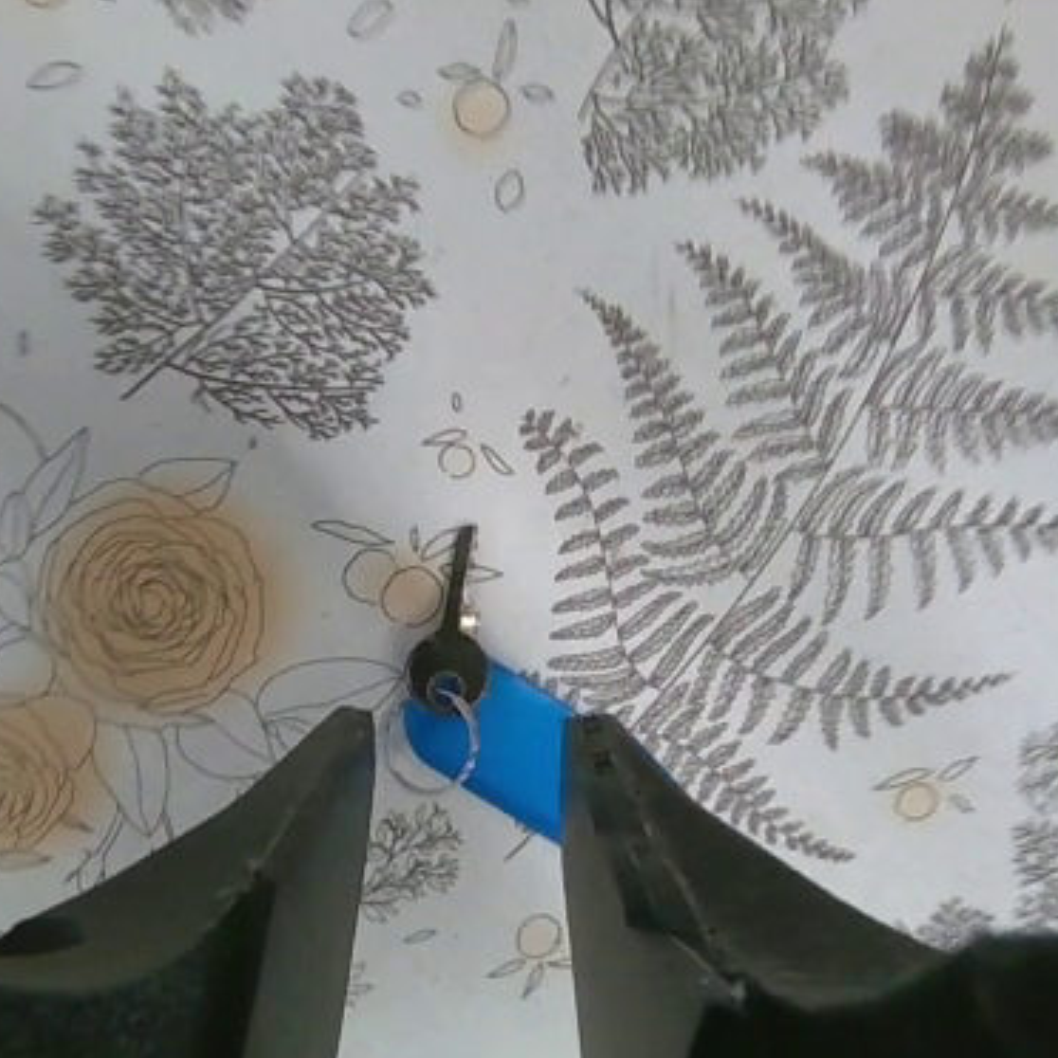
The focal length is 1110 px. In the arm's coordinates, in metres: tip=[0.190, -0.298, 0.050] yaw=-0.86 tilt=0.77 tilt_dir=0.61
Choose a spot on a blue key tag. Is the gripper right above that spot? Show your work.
Blue key tag: at (521, 720)
Going straight down, the gripper lands at: (441, 683)
Gap right in the image ~ 0.014 m
Gap up in the image ~ -0.007 m
Image right, in the arm's axes = (cos(yaw), sin(yaw)) = (cos(-0.86), sin(-0.86)) = (0.652, -0.758)
Image up, in the arm's axes = (-sin(yaw), cos(yaw)) = (0.758, 0.652)
Move = gap right * image right + gap up * image up = 0.014 * (0.652, -0.758) + (-0.007) * (0.758, 0.652) = (0.004, -0.015) m
Target = tip + move = (0.190, -0.298) + (0.004, -0.015) = (0.194, -0.313) m
Length of the move = sqrt(0.004**2 + (-0.015)**2) = 0.016 m
Lined up (within 0.02 m)? 0.016 < 0.02, so yes
